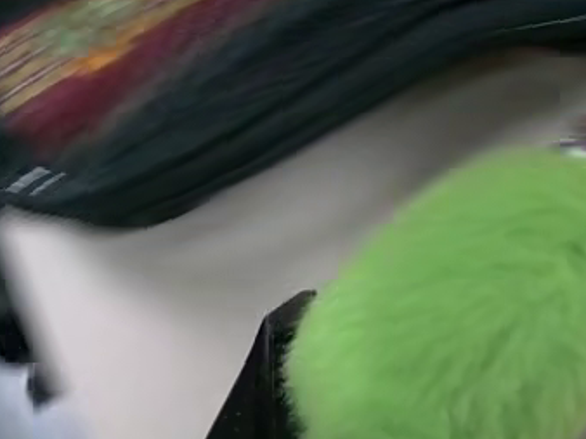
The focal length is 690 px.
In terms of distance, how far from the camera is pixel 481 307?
6.1 cm

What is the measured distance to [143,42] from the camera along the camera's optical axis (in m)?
0.14

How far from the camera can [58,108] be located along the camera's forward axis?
0.14 meters

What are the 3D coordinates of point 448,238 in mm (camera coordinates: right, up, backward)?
(15, -2, -67)

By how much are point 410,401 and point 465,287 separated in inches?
0.46

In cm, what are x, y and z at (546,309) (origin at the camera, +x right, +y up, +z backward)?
(2.2, -0.8, -6.0)

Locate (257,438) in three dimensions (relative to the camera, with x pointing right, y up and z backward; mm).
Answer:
(-3, -20, -62)

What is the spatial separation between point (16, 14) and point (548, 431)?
0.14 m

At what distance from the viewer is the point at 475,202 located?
0.07m

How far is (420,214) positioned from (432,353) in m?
0.02

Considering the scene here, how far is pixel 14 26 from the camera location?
14.9 cm

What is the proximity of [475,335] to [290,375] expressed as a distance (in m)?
0.02

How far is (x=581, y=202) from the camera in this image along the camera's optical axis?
6.6 centimetres

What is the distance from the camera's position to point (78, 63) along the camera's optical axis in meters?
0.14

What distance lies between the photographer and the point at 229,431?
0.209 ft

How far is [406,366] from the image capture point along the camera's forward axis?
60 mm
